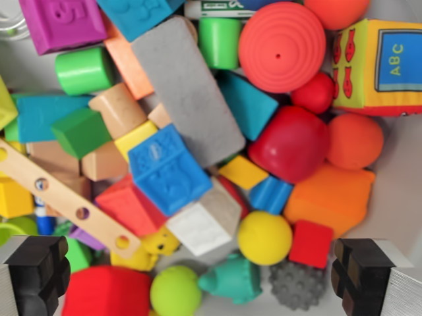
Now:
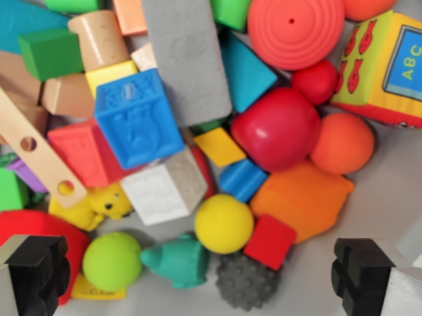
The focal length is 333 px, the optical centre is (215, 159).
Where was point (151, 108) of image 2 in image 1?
[178, 162]
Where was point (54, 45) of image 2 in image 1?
[83, 127]
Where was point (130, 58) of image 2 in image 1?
[148, 119]
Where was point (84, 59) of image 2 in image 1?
[110, 130]
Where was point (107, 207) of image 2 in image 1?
[159, 247]
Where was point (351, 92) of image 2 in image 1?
[348, 97]
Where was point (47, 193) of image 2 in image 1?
[105, 248]
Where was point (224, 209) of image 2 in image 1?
[261, 225]
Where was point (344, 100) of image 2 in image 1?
[344, 104]
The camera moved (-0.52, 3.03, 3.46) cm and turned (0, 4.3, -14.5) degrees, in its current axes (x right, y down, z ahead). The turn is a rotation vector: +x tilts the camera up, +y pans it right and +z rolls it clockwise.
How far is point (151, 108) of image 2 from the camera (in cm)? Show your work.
In image 1: (178, 162)
Lens distortion: small
Corrected for the turn = (178, 162) rotated by (0, -4.3, 14.5) degrees = (153, 149)
Shift in y = 149 - 108 = 41 px
Pixels from centre = 149 - 159 = -10 px
Depth = (focal length * move down - pixels from centre * move ahead) / shift = (333 * 3.03 - (-10) * 3.46) / 41 = (1008.99 - (-34.6)) / 41 = 1043.59 / 41 = 25.5 cm
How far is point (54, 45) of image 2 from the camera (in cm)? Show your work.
In image 1: (83, 127)
Lens distortion: small
Corrected for the turn = (83, 127) rotated by (0, -4.3, 14.5) degrees = (66, 90)
Shift in y = 90 - 45 = 45 px
Pixels from centre = 90 - 159 = -69 px
Depth = (focal length * move down - pixels from centre * move ahead) / shift = (333 * 3.03 - (-69) * 3.46) / 45 = (1008.99 - (-238.74)) / 45 = 1247.73 / 45 = 27.7 cm
